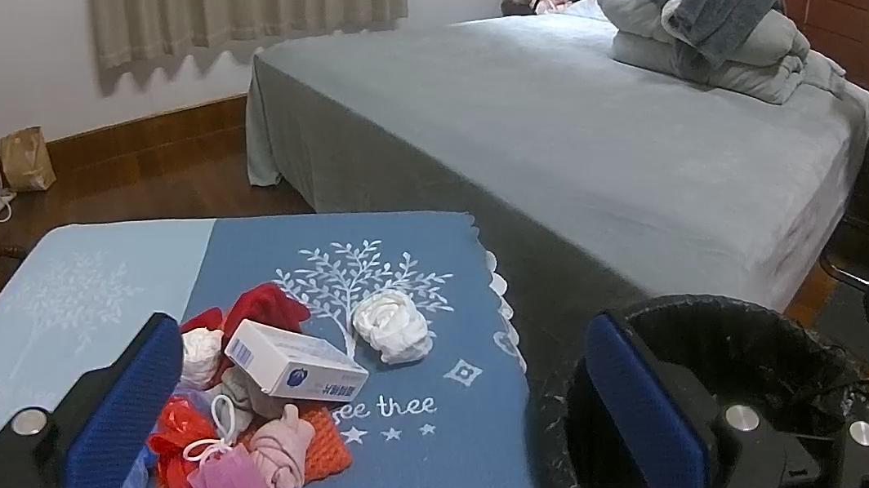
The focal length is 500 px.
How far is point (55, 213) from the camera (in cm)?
166.1
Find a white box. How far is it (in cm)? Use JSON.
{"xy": [296, 362], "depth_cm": 30.9}
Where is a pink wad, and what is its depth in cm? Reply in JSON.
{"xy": [281, 455], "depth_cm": 27.8}
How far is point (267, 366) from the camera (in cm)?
30.9
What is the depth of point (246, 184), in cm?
186.8
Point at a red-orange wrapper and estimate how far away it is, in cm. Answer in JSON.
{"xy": [175, 439], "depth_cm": 26.0}
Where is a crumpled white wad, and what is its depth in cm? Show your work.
Position in the image: (389, 327)
Opposite edges: (368, 346), (418, 311)
Size in pixels = √((418 - 368)² + (346 - 311)²) = 61 px
Real size ≈ 5.3 cm
Distance = focal length × real size / size in pixels = 500 × 5.3 / 61 = 43.4 cm
